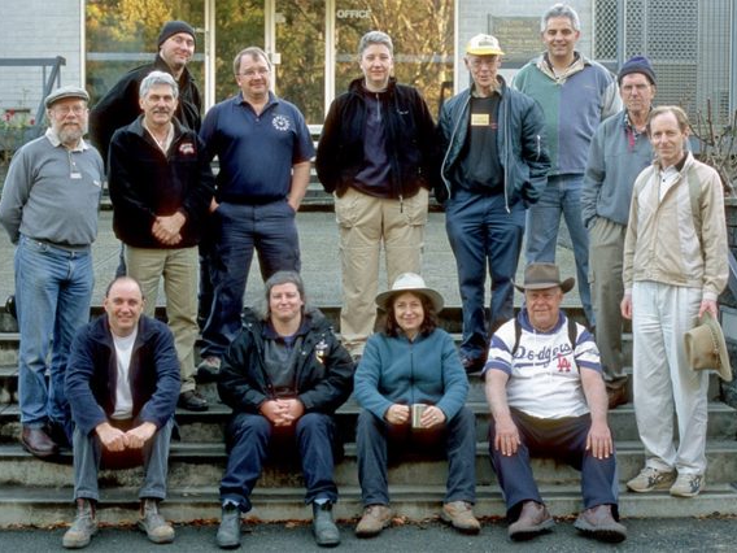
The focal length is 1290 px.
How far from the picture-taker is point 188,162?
7.12 metres

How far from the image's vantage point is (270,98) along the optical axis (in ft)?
24.8

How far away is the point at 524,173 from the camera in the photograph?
293 inches

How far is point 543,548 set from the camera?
6133 mm

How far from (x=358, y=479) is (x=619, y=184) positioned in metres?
2.19

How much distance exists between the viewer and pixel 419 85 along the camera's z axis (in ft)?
54.3

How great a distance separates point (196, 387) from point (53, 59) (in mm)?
9241

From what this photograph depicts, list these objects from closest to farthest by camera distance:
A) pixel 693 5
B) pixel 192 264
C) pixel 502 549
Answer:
pixel 502 549 < pixel 192 264 < pixel 693 5

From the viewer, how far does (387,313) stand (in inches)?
269

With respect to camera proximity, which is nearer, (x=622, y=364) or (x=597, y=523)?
(x=597, y=523)

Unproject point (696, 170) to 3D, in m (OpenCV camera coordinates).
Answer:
(1.68, -0.54, 6.66)

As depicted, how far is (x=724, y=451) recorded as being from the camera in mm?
6975

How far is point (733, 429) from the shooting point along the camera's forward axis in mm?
7260

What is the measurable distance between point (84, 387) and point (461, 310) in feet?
9.05

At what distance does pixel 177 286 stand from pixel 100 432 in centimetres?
117

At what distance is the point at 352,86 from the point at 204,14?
9.73m

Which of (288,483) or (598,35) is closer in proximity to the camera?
(288,483)

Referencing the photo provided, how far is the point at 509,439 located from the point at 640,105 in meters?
2.02

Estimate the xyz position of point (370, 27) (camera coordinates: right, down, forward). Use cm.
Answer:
(3, -322, 1675)

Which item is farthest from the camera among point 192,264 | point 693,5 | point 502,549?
point 693,5

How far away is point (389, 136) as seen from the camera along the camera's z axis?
7497mm

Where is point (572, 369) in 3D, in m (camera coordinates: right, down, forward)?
(1.05, 0.47, 6.63)
